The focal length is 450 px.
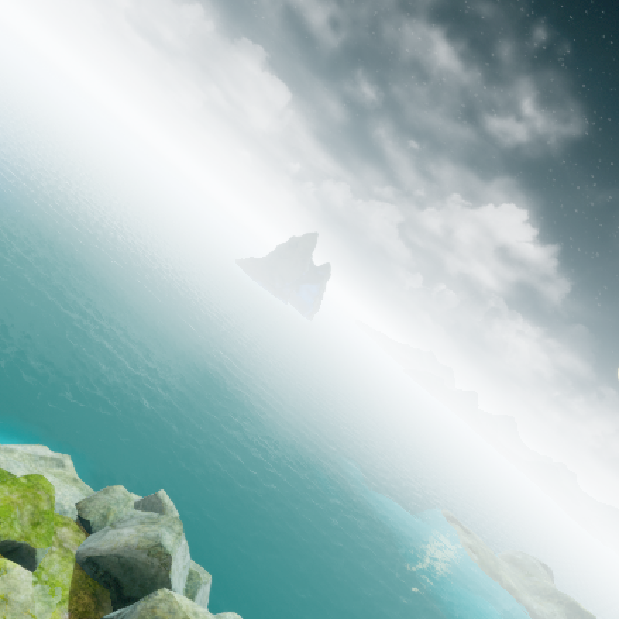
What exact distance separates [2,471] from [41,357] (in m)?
35.5

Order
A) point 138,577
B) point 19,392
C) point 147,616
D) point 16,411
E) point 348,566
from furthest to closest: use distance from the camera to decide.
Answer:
point 348,566, point 19,392, point 16,411, point 138,577, point 147,616

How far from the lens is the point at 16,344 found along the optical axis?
45.2 metres

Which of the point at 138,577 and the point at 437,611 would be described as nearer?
the point at 138,577

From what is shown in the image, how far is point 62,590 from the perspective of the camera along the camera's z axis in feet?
49.3

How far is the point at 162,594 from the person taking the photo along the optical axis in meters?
13.9

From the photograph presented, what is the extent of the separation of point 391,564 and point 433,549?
475 inches

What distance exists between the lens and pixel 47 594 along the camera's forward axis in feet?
47.7

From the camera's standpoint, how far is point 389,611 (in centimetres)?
5501

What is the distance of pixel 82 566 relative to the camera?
53.3 feet

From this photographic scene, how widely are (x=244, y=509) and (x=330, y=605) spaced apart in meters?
18.0

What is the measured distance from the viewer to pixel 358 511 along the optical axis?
7411 centimetres

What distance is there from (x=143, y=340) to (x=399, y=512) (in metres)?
53.3

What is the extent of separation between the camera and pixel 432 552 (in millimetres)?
74302

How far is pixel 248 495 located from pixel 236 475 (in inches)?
107

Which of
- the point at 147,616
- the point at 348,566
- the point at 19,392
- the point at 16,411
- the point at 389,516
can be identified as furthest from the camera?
the point at 389,516

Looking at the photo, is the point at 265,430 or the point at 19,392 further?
the point at 265,430

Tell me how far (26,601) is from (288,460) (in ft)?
202

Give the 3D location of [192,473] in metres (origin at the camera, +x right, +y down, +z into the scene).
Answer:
(-12.57, 17.65, 47.23)

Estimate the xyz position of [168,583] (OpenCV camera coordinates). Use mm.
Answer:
(-5306, 10310, 16410)

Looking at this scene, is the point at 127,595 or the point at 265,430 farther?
the point at 265,430

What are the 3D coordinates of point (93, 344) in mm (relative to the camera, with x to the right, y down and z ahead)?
(-31600, 5393, 64591)

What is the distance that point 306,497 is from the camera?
216 feet
